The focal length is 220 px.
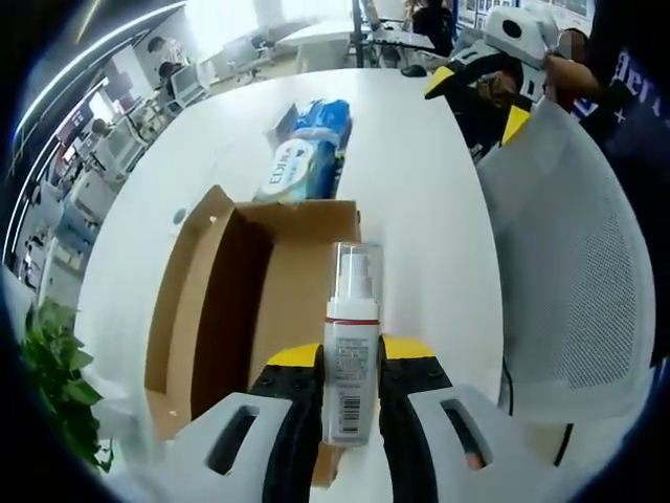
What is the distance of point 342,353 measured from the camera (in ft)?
0.328

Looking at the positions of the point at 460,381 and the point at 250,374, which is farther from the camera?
the point at 250,374

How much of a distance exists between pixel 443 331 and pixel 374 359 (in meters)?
0.185

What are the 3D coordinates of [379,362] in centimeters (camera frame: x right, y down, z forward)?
(1.7, 5.9, 9.8)

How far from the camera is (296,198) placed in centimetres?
29.1

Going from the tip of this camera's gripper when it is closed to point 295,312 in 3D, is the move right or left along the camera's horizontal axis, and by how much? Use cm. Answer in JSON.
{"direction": "left", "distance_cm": 6.0}

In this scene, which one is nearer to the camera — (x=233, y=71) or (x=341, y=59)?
(x=341, y=59)

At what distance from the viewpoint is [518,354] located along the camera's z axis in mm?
192

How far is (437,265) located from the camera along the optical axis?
0.280 m

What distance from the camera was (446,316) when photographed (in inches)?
9.75

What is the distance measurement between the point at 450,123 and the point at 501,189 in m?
0.234

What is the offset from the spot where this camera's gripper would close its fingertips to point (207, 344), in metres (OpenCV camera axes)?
(-0.145, 0.060, 0.064)

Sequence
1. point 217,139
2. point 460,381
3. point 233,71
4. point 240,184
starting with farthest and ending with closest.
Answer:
1. point 233,71
2. point 217,139
3. point 240,184
4. point 460,381

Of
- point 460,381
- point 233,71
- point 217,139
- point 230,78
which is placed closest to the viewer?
point 460,381

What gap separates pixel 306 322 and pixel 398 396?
220mm

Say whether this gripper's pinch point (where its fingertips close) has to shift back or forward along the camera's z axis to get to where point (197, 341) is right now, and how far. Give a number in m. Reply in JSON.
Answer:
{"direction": "forward", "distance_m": 0.050}

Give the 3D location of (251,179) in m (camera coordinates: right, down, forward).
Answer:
(-0.182, -0.123, 0.397)

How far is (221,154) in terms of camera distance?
46.3cm

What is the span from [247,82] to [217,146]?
3.217 metres

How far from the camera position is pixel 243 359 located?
239 mm

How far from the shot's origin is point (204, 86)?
199.8 cm

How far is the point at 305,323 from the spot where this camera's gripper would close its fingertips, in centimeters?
15.3

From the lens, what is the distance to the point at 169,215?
392mm

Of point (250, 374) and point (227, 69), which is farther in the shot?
point (227, 69)

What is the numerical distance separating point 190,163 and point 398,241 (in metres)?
0.571

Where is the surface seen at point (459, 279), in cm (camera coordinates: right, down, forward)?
(15.4, 4.9, 26.7)

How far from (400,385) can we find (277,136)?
0.437 metres
